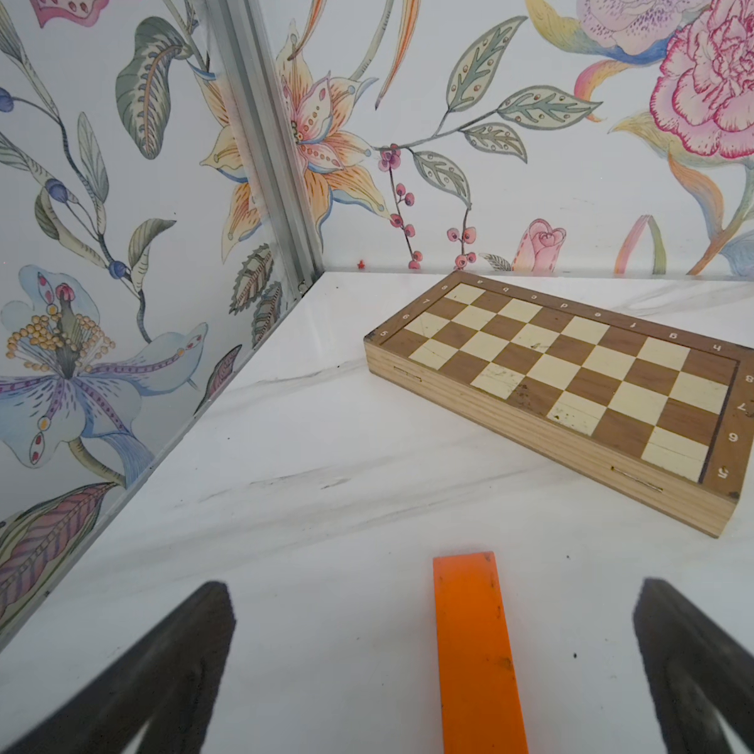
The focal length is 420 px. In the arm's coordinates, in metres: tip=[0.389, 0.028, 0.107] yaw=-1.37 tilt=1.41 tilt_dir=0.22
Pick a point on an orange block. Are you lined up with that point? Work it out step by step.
Orange block: pixel (473, 651)
Going straight down, the gripper lands at: (457, 736)
Error right in the image ≈ 0.007 m
Error up in the image ≈ 0.024 m
Image right, in the arm's axes = (cos(yaw), sin(yaw)) = (cos(-1.37), sin(-1.37)) = (0.199, -0.980)
Image up, in the arm's axes = (-sin(yaw), cos(yaw)) = (0.980, 0.199)
Move = error right × image right + error up × image up = 0.007 × (0.199, -0.980) + 0.024 × (0.980, 0.199) = (0.025, -0.002) m
New position = tip + move = (0.389, 0.028) + (0.025, -0.002) = (0.414, 0.026) m
Distance to move = √(0.025² + (-0.002)²) = 0.025 m
Lined up (within 0.02 m)? 0.025 ≥ 0.02, so no
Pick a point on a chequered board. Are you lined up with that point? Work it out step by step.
Chequered board: pixel (563, 380)
Going straight down, the gripper lands at: (457, 736)
Error right in the image ≈ 0.072 m
Error up in the image ≈ 0.157 m
Image right, in the arm's axes = (cos(yaw), sin(yaw)) = (cos(-1.37), sin(-1.37)) = (0.199, -0.980)
Image up, in the arm's axes = (-sin(yaw), cos(yaw)) = (0.980, 0.199)
Move = error right × image right + error up × image up = 0.072 × (0.199, -0.980) + 0.157 × (0.980, 0.199) = (0.168, -0.039) m
New position = tip + move = (0.389, 0.028) + (0.168, -0.039) = (0.557, -0.011) m
Distance to move = √(0.168² + (-0.039)²) = 0.172 m
Lined up (within 0.02 m)? 0.172 ≥ 0.02, so no
